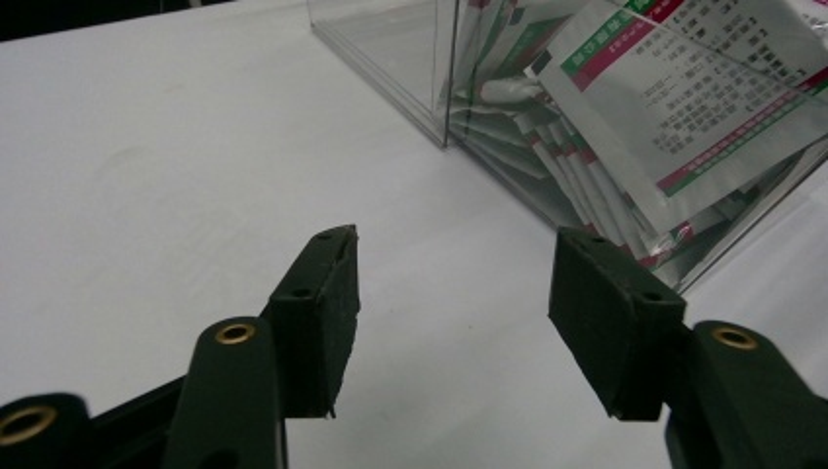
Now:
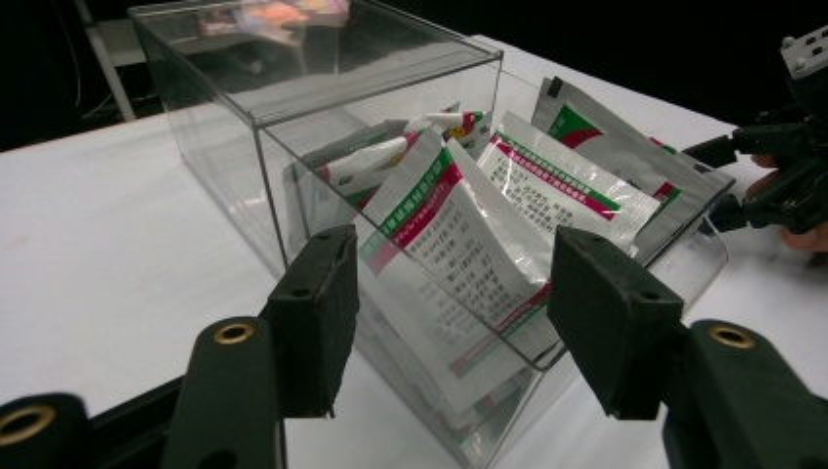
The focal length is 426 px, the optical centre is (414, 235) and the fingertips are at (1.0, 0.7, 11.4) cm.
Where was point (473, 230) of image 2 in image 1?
[744, 5]
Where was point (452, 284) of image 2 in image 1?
[690, 81]
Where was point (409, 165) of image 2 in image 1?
out of view
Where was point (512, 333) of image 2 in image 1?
[772, 124]
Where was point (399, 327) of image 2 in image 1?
[599, 147]
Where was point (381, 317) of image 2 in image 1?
[578, 141]
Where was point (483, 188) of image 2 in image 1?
out of view
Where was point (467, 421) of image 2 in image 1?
[665, 246]
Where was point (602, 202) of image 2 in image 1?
out of view
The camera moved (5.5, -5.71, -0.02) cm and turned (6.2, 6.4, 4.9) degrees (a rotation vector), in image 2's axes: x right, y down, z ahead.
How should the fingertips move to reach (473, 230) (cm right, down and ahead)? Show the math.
Match in image 1: (744, 5)
Lens distortion: small
With the camera's turn undone = (744, 5) rotated by (-6.2, -6.4, -4.9) degrees = (644, 53)
Disparity in y = 53 - 230 = -177 px
Pixels from centre = 53 - 235 = -182 px
Depth = (focal length * move down - pixels from centre * move ahead) / disparity = (426 * (-5.71) - (-182) * (-0.02)) / (-177) = (-2432.46 - 3.64) / (-177) = -2436.1 / (-177) = 13.8 cm
Right of the camera = (x - centre x) * depth / focal length = (473 - 414) * 13.8 / 426 = 1.9 cm
Down from the camera = (y - centre y) * depth / focal length = (230 - 235) * 13.8 / 426 = -0.2 cm
From the fingertips = (right, down, depth) - fingertips = (1.9, -0.2, 13.8) - (1.0, 0.7, 11.4) = (0.9, -0.9, 2.4) cm
Between the fingers? no
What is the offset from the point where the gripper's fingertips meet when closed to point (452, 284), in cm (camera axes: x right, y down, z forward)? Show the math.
Match in image 1: (690, 81)
Lens distortion: small
With the camera's turn undone = (690, 81) rotated by (-6.2, -6.4, -4.9) degrees = (608, 120)
Disparity in y = 120 - 284 = -164 px
Pixels from centre = 120 - 235 = -115 px
Depth = (focal length * move down - pixels from centre * move ahead) / disparity = (426 * (-5.71) - (-115) * (-0.02)) / (-164) = (-2432.46 - 2.3) / (-164) = -2434.76 / (-164) = 14.8 cm
Right of the camera = (x - centre x) * depth / focal length = (452 - 414) * 14.8 / 426 = 1.3 cm
Down from the camera = (y - centre y) * depth / focal length = (284 - 235) * 14.8 / 426 = 1.7 cm
From the fingertips = (right, down, depth) - fingertips = (1.3, 1.7, 14.8) - (1.0, 0.7, 11.4) = (0.3, 1.0, 3.4) cm
Between the fingers? no
